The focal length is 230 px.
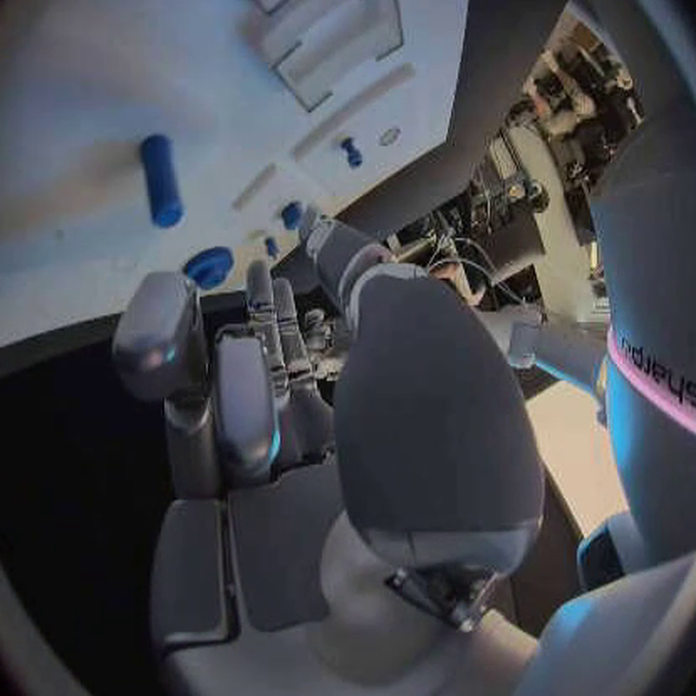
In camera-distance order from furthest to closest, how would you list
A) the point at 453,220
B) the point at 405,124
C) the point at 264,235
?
the point at 453,220 → the point at 264,235 → the point at 405,124

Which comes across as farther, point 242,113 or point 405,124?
point 405,124

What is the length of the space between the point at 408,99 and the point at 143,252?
254 millimetres

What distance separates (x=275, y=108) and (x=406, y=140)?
16.5cm

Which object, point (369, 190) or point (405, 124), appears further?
point (369, 190)

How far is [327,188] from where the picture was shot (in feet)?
0.758

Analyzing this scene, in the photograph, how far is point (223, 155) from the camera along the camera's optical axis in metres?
0.117

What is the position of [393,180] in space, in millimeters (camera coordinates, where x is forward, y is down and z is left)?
(304, -204, -71)

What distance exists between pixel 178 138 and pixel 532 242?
1.795 meters

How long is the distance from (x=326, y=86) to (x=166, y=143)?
90mm

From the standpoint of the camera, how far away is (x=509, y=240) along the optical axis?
48.99 inches

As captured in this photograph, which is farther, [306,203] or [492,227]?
[492,227]

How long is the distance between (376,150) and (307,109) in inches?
4.89

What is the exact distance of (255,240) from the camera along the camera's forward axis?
0.251 m

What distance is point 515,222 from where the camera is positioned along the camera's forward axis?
120.1 centimetres

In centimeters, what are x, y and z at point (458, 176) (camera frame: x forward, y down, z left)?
(43.1, -31.5, -26.2)

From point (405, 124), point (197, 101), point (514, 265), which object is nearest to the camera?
point (197, 101)

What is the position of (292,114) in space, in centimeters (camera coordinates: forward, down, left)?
(11.9, -12.7, 3.7)

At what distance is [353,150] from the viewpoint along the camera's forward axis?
165 mm

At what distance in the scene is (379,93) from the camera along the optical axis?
0.127m

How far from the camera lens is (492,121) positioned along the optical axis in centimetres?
23.4

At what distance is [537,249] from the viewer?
116.0 centimetres

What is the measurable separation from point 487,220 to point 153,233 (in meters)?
1.698
